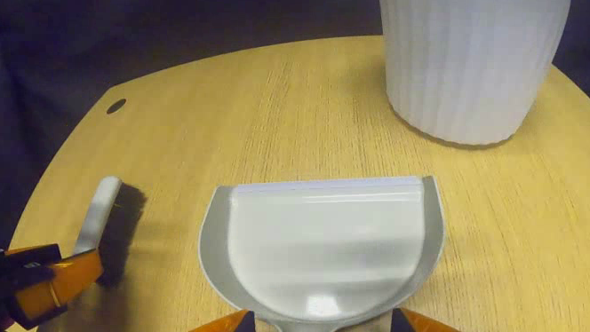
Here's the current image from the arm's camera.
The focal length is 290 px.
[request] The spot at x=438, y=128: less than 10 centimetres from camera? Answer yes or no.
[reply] no
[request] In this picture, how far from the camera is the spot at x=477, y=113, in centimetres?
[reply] 22.2 centimetres.
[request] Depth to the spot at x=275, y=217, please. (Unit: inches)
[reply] Close to 9.4 inches.
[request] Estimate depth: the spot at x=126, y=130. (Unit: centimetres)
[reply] It's about 44.3 centimetres away.
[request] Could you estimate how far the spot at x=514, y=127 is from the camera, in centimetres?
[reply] Roughly 23.4 centimetres from the viewpoint.
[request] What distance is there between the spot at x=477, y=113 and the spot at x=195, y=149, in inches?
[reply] I get 12.3 inches.
